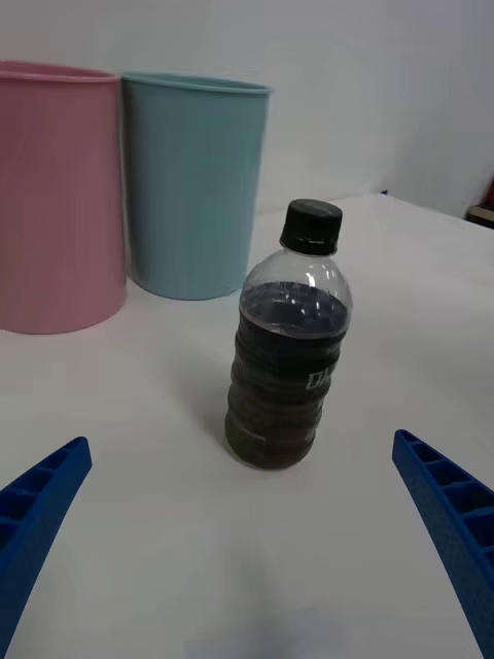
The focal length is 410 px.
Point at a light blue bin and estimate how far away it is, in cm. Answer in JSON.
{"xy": [196, 184], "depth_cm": 40.1}
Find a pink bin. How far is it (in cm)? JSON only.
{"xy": [57, 196], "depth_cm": 33.2}
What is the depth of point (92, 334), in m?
0.407
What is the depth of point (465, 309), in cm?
52.7
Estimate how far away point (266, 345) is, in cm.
23.3
